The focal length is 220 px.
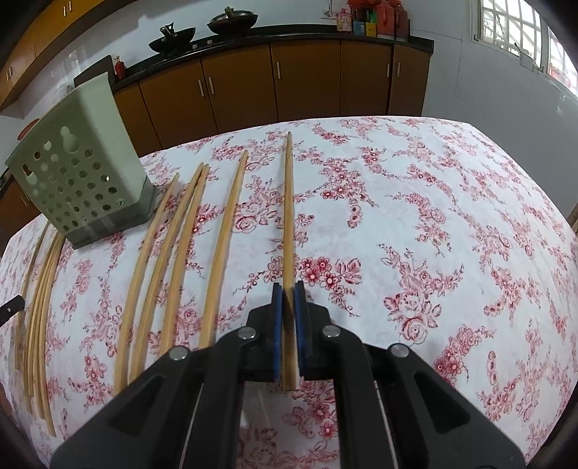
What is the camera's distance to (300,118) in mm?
1271

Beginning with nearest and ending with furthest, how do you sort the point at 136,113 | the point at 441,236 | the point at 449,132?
the point at 441,236
the point at 449,132
the point at 136,113

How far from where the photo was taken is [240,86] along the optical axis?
1.021 meters

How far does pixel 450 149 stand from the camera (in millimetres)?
239

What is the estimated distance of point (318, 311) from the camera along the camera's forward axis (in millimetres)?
96

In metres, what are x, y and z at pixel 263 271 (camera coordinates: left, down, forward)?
(0.016, 0.023, 0.143)

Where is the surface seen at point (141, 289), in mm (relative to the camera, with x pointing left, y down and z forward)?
(110, 41, 137)

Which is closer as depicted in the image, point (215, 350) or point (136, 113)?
point (215, 350)

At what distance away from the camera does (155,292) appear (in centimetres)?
13.4

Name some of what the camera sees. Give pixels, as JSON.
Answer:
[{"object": "utensil holder", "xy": [80, 173]}]

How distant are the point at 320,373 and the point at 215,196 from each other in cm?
17.2

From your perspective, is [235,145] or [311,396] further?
[235,145]

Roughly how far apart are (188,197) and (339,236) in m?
0.141

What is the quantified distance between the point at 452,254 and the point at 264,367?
6.12 inches

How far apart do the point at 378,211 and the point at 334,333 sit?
12.2 cm

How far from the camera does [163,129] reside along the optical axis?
42.37 inches

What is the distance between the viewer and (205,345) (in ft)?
0.363

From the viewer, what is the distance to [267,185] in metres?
0.200
